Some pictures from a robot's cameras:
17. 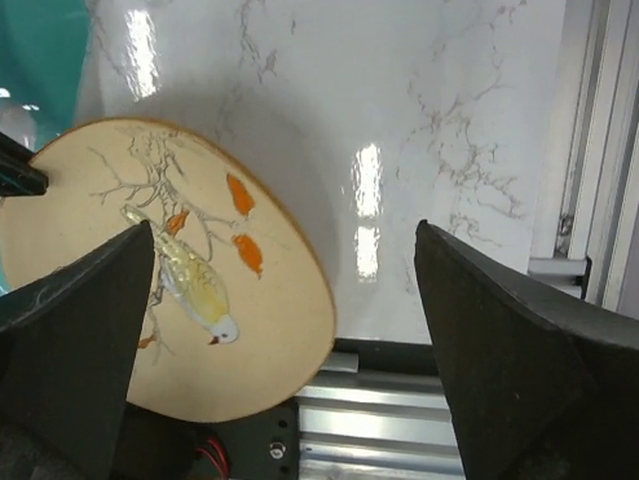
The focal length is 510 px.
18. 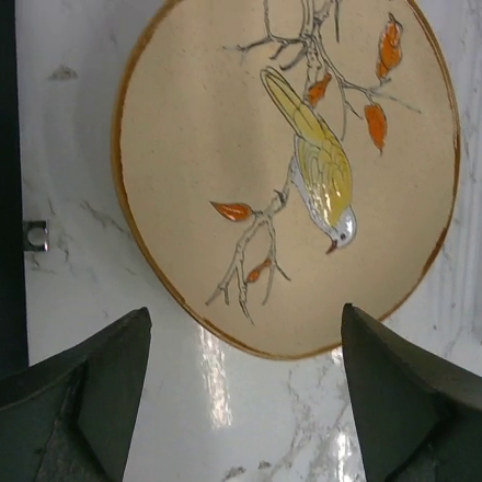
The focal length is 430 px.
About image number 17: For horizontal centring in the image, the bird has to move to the right.
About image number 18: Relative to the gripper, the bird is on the right.
